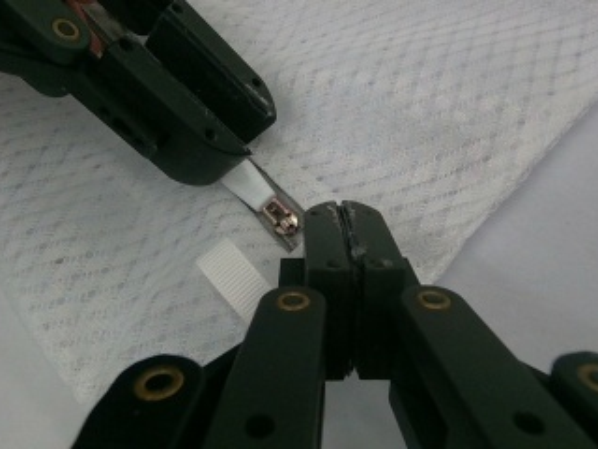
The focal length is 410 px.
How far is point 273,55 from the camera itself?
0.147m

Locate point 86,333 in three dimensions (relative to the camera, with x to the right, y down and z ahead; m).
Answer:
(-0.063, 0.032, 0.122)

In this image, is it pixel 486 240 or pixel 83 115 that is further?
pixel 83 115

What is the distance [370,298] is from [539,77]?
0.099 meters

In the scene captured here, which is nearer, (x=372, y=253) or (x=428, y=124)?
(x=372, y=253)

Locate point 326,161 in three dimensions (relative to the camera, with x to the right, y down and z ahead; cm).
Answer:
(0.9, -1.9, 12.6)

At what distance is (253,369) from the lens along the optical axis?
0.053 m

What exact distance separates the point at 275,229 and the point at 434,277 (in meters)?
0.045

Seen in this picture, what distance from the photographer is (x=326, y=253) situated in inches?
2.95

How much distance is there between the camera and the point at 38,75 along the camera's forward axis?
93 mm

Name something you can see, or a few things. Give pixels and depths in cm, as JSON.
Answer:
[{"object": "metal zipper slider", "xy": [281, 219], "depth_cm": 11.5}]

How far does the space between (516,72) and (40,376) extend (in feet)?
0.566

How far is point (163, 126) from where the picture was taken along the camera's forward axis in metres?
0.105

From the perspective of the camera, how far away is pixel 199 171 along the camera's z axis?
4.46 inches

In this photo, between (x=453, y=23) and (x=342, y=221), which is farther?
(x=453, y=23)

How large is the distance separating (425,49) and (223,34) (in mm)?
76

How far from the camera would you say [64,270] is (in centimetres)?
13.2

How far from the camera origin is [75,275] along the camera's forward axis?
0.130m
